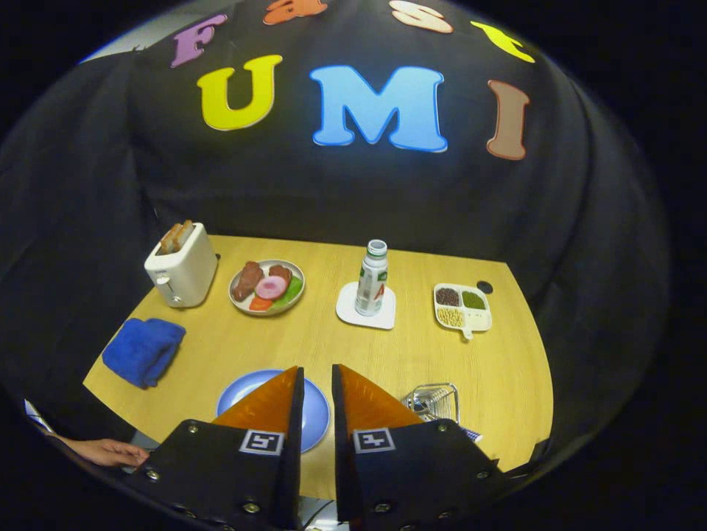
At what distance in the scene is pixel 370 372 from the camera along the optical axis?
1.392 feet

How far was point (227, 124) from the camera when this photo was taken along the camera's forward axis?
0.498 meters

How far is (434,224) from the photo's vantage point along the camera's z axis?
0.657m

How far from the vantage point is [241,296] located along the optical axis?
0.541 m

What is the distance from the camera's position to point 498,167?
0.494 metres

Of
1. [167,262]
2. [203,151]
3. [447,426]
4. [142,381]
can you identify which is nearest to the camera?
[447,426]

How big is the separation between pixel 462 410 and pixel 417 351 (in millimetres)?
180

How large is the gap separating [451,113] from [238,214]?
28.46 inches

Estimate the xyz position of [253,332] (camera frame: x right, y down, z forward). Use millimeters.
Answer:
(-218, 171, 481)

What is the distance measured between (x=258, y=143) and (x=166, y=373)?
2.258 ft

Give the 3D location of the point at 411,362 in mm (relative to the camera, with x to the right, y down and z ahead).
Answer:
(124, 224, 449)

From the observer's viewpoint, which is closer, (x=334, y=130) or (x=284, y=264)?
(x=334, y=130)

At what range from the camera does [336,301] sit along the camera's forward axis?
1.941 feet

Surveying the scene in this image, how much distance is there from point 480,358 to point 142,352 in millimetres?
713

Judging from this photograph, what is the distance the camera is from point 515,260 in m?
0.685

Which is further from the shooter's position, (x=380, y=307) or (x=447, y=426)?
(x=380, y=307)

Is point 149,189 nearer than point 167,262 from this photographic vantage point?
No

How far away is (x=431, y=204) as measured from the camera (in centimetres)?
61.2

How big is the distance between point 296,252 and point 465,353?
1.975 ft

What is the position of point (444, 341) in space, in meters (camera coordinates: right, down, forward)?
(0.212, 0.194, 0.498)

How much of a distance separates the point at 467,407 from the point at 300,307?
18.00 inches

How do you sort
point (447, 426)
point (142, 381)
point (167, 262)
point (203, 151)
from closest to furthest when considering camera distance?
point (447, 426), point (142, 381), point (167, 262), point (203, 151)

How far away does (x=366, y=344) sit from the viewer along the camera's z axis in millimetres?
486
